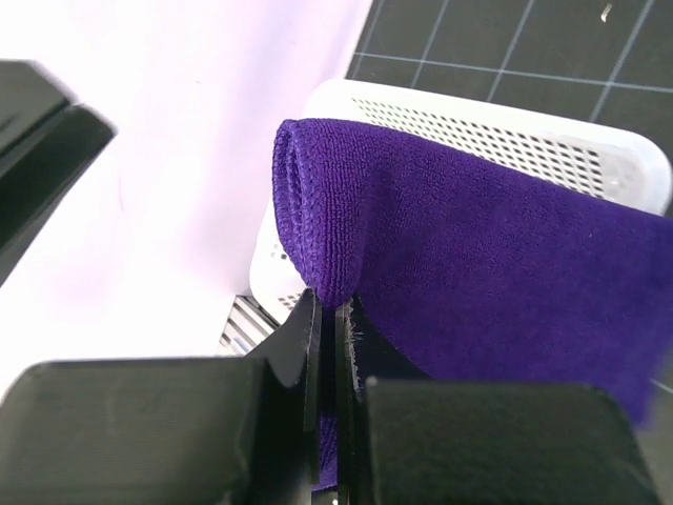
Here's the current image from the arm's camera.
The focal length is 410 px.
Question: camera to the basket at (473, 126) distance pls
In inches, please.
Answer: 13.3 inches

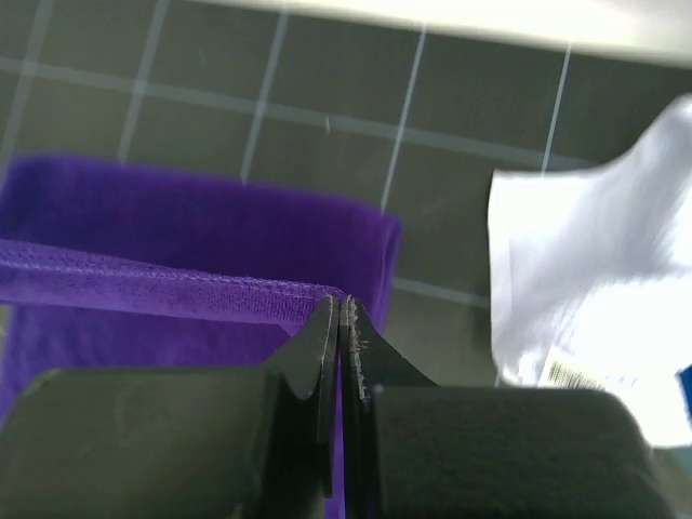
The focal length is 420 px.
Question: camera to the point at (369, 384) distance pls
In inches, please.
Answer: 2.9 inches

